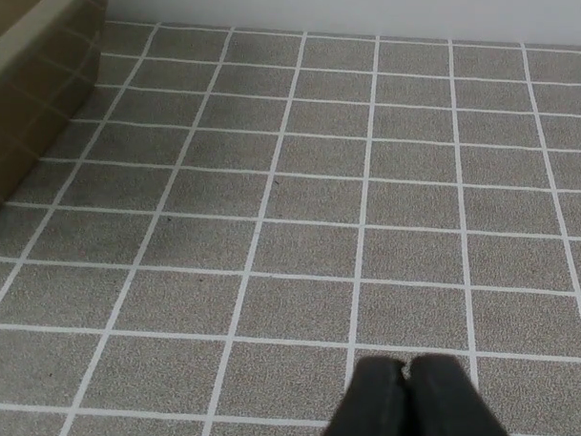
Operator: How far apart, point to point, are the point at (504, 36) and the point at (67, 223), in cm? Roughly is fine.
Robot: 31
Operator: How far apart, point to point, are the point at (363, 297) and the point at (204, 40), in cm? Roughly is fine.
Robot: 26
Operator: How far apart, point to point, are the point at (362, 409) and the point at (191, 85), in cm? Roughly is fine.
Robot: 44
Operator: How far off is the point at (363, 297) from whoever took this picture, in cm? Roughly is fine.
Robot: 37
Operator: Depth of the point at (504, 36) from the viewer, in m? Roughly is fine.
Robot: 0.57
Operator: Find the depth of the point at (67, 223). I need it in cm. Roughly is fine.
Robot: 41
